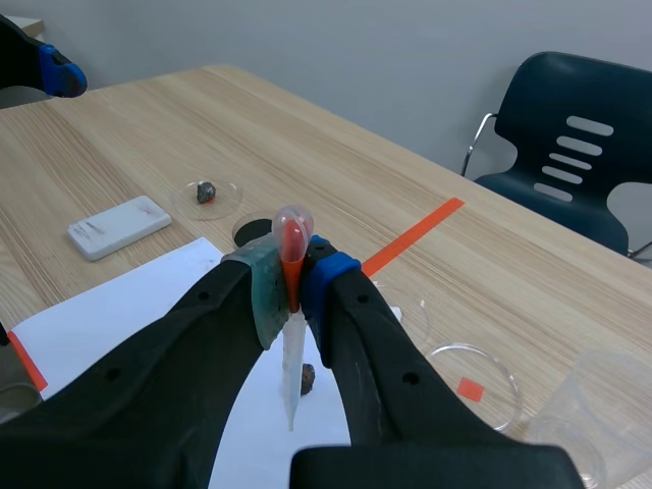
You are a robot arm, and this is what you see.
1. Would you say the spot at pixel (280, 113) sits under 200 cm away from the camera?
Yep
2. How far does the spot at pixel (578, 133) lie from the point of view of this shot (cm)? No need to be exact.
102
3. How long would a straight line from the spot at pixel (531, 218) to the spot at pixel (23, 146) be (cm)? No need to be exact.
76
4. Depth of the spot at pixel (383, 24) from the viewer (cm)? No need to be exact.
105
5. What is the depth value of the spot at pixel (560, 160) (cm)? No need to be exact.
109
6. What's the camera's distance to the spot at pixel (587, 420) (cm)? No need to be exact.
26
